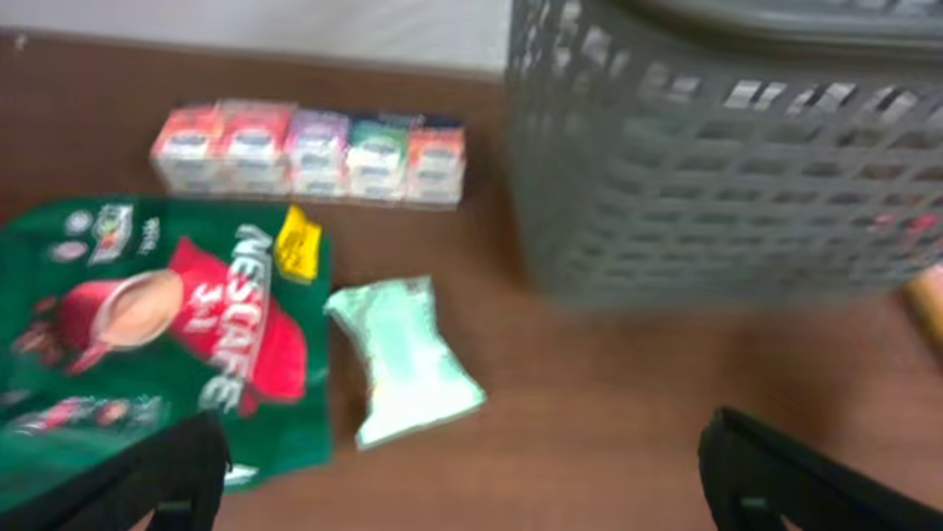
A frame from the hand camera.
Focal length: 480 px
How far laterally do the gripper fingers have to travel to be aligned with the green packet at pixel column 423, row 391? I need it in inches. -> left by 1.3
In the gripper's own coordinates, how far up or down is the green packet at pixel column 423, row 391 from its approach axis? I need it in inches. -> down by 5.8
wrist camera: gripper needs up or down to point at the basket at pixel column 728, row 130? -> up
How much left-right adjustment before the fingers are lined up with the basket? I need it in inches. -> right by 4.8
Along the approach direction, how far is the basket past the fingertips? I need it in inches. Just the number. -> 6.4
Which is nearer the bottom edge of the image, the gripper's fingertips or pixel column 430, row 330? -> the gripper's fingertips
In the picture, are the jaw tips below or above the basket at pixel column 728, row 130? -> below
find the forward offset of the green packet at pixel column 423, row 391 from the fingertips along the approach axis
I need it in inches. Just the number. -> 7.2
